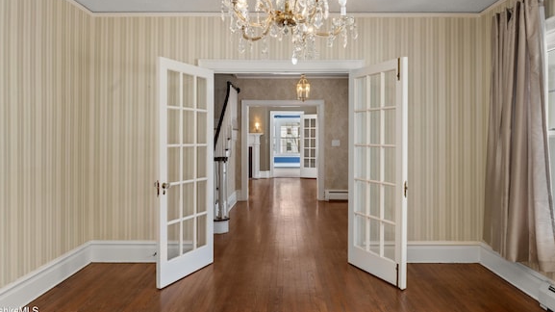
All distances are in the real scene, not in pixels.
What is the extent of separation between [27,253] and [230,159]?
165 inches

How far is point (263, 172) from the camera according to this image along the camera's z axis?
1256 cm

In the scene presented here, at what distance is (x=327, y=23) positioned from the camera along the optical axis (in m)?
3.96

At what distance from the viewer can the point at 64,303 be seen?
302 cm

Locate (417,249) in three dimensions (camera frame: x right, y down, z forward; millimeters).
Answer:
(1586, 1058, 3981)

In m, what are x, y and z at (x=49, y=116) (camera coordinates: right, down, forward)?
(-2.12, -0.37, 3.34)

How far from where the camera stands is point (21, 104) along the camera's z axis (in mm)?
2961

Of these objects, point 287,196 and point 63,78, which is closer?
point 63,78

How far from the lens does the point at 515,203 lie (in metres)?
3.08

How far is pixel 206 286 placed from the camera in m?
3.34

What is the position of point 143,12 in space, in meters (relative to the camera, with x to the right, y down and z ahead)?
(-1.49, -1.61, 3.98)

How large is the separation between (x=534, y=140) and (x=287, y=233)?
3282 millimetres

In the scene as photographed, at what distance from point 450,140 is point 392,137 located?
101cm

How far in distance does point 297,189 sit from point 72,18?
7136 millimetres

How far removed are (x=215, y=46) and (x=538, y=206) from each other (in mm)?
3482

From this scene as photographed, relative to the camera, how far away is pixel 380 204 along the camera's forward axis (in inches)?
139

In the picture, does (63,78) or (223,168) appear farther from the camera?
(223,168)

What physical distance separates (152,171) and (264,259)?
5.31ft

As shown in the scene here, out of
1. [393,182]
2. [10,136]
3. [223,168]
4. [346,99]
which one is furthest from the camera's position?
[346,99]

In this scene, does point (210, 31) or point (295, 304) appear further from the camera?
point (210, 31)

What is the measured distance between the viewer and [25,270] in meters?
3.02

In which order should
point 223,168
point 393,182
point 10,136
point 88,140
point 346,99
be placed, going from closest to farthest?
point 10,136
point 393,182
point 88,140
point 223,168
point 346,99

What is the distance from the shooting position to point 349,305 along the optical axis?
293 cm
